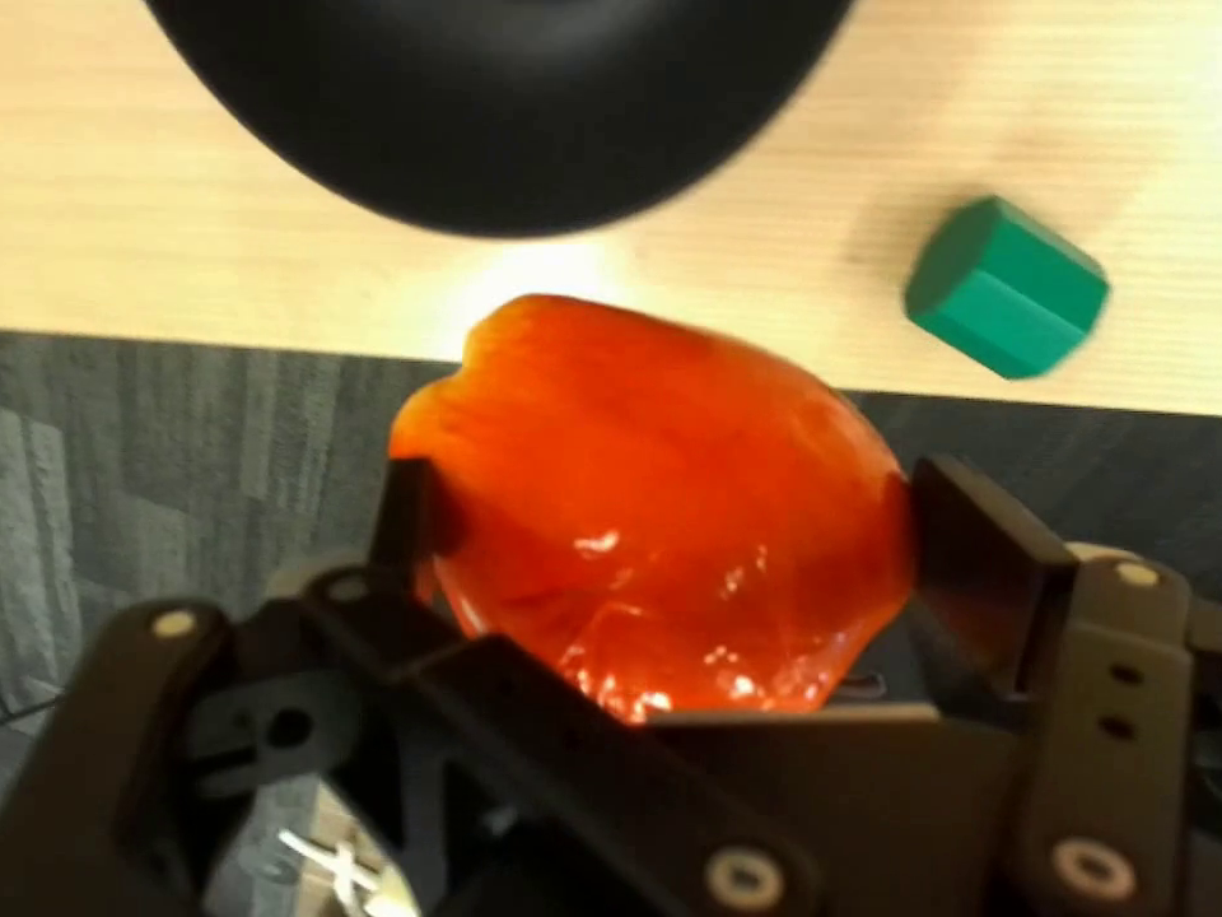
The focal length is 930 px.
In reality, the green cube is 5.4 centimeters wide.
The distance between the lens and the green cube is 25.6 centimeters.
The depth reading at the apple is 13.6 centimeters.
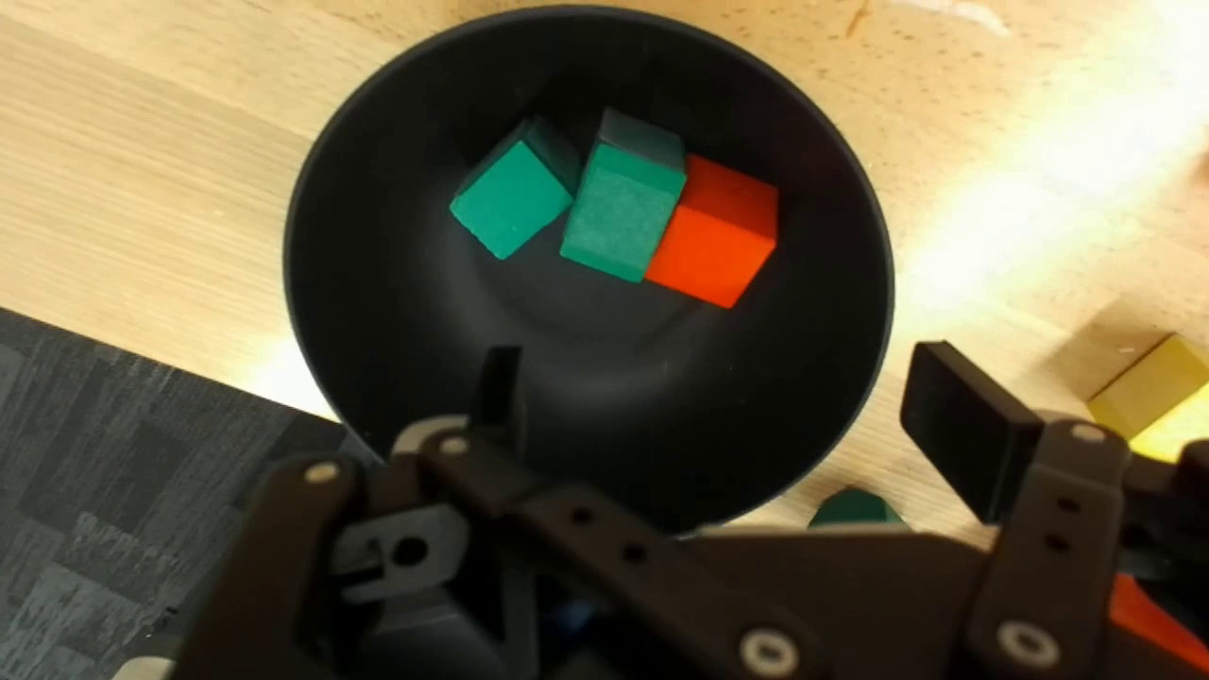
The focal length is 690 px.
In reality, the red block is 3.1 centimeters wide.
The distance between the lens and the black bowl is 26.8 centimeters.
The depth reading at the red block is 20.6 centimeters.
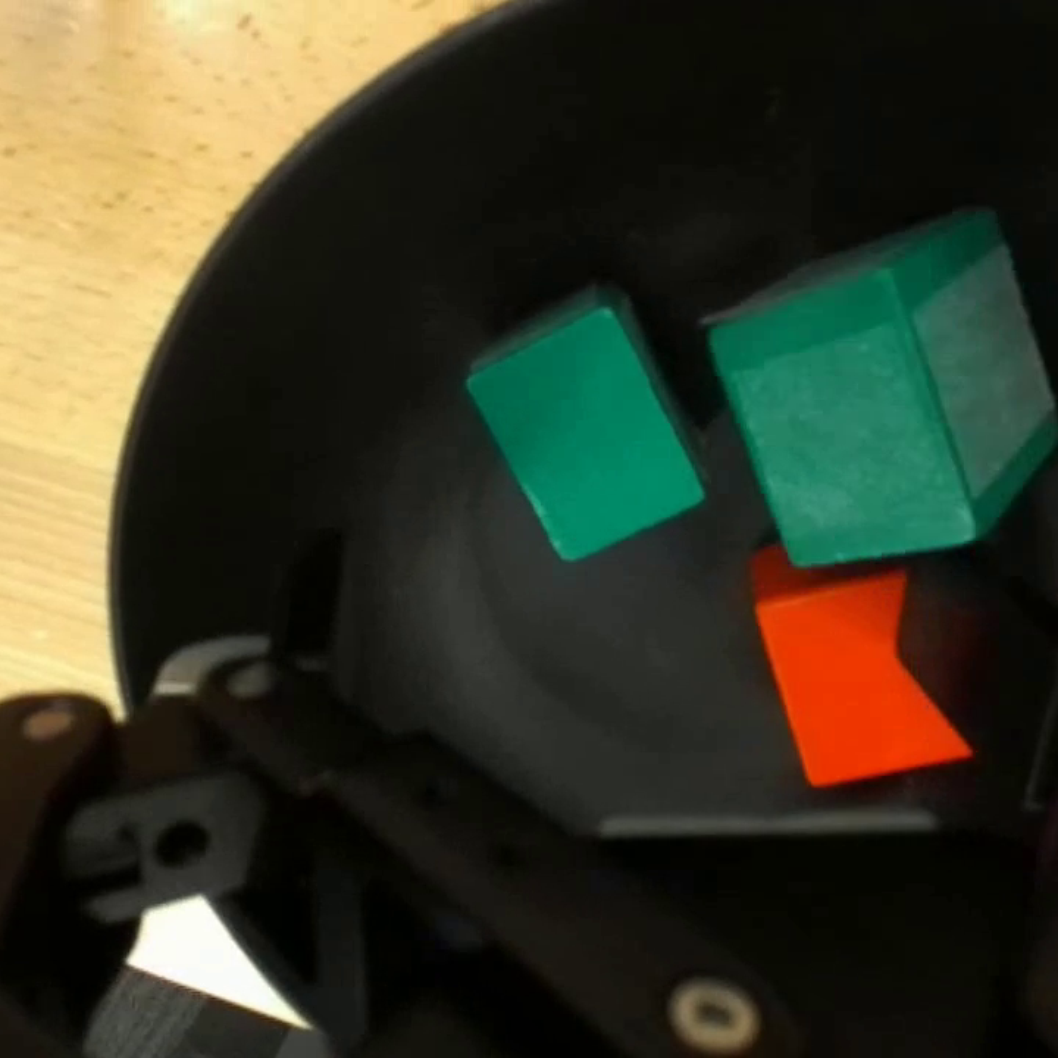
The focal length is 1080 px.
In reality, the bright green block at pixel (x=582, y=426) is 2.8 centimeters wide.
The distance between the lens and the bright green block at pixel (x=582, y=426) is 17.4 centimeters.
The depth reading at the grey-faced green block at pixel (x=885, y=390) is 14.4 centimeters.
